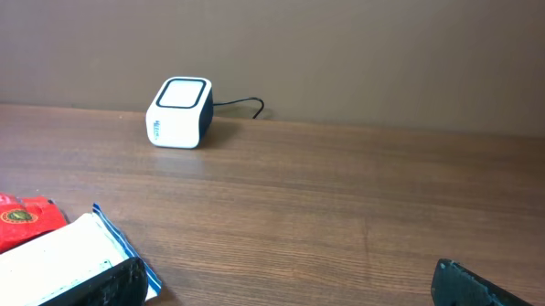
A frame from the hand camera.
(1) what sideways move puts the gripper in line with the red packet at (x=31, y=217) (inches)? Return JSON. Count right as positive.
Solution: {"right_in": -10.6}
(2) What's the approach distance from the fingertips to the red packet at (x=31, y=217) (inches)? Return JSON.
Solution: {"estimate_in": 7.1}
